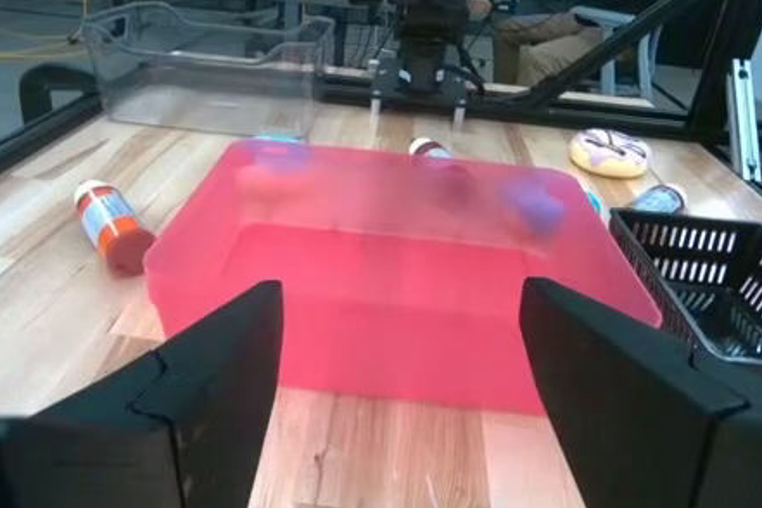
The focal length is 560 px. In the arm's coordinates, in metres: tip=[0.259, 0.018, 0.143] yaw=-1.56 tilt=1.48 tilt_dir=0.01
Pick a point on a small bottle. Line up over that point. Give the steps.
Small bottle: at (123, 241)
Spot straight below the gripper: below the picture
Error right in the picture: about -0.155 m
Error up in the picture: about 0.223 m
Picture right, in the arm's axes = (cos(yaw), sin(yaw)) = (cos(-1.56), sin(-1.56)) = (0.011, -1.000)
Picture up, in the arm's axes = (-sin(yaw), cos(yaw)) = (1.000, 0.011)
Move = error right * picture right + error up * picture up = -0.155 * (0.011, -1.000) + 0.223 * (1.000, 0.011) = (0.221, 0.157) m
Goal = tip + move = (0.259, 0.018) + (0.221, 0.157) = (0.480, 0.175) m
Distance to move = sqrt(0.221^2 + 0.157^2) = 0.271 m
Lined up already (within 0.02 m)? 0.271 >= 0.02, so no
